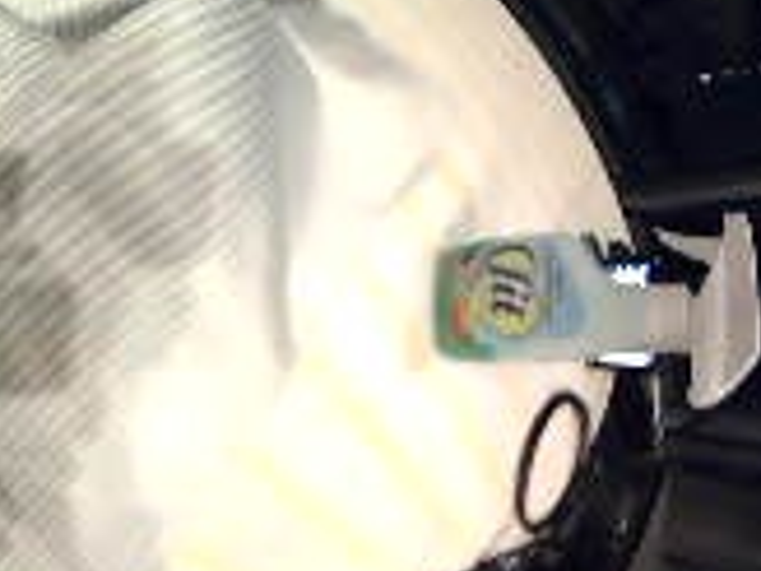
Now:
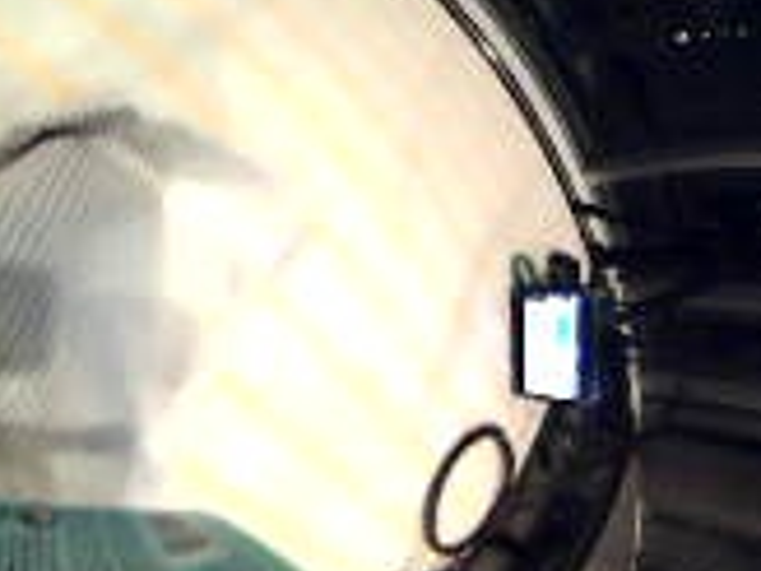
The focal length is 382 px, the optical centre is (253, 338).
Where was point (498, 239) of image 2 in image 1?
[574, 212]
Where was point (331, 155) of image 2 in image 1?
[450, 102]
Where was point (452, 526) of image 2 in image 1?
[537, 495]
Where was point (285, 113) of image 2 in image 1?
[412, 61]
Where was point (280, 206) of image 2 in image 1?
[415, 130]
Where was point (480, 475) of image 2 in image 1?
[564, 441]
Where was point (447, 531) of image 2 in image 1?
[533, 500]
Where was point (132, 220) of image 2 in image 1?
[296, 102]
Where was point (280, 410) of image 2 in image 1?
[415, 321]
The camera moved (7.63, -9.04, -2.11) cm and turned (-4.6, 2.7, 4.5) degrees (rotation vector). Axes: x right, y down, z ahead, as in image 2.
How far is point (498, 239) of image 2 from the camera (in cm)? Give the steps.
Same point in image 1: (574, 212)
Lens distortion: too large to triangulate
Depth ~ 33.5 cm
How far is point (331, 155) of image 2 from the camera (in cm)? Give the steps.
Same point in image 1: (450, 102)
Lens distortion: too large to triangulate
Depth ~ 25.8 cm
